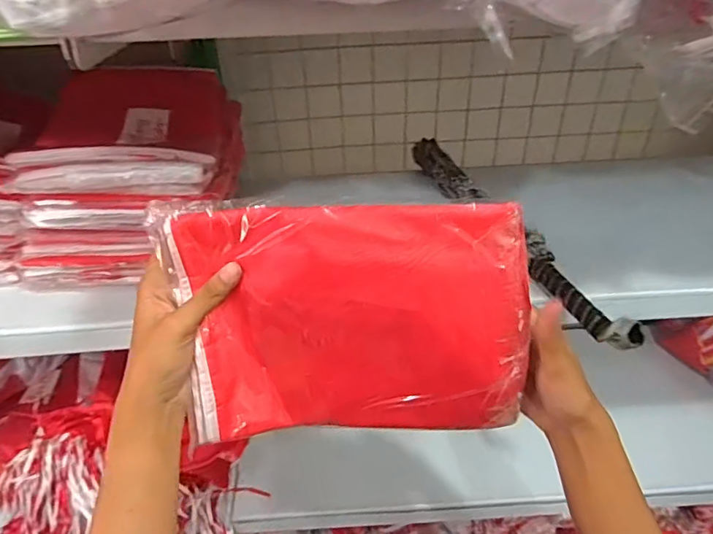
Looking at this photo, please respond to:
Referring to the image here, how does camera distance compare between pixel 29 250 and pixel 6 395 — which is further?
pixel 6 395

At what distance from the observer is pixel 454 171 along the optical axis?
701mm

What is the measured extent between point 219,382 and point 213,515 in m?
0.428

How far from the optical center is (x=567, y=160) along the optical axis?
834 millimetres

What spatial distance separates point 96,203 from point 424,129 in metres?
0.497

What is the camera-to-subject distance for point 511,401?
35.6 centimetres

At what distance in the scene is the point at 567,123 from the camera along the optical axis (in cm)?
79.5

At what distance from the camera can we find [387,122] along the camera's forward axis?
785 mm

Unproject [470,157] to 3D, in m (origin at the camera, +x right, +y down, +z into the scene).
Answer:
(0.186, -0.179, 0.820)

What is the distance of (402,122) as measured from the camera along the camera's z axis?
2.577ft

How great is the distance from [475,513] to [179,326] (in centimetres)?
55.3

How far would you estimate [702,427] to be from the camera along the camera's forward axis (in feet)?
2.642

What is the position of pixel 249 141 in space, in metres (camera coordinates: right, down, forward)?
(-0.168, -0.197, 0.783)

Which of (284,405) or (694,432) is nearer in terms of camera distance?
(284,405)

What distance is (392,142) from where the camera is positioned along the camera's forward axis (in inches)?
31.60

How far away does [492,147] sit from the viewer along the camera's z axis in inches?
31.97

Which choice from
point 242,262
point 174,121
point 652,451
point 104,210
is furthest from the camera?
point 652,451

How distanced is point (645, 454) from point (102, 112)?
974 millimetres

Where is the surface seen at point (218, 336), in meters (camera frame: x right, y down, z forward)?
(-0.102, 0.051, 0.368)

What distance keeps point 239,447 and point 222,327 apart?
35.7cm

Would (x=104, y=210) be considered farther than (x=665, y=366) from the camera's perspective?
No

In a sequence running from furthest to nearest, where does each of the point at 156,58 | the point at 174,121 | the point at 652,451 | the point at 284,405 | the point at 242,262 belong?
the point at 652,451 > the point at 156,58 > the point at 174,121 > the point at 284,405 > the point at 242,262

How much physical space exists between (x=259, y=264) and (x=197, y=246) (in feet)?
0.145
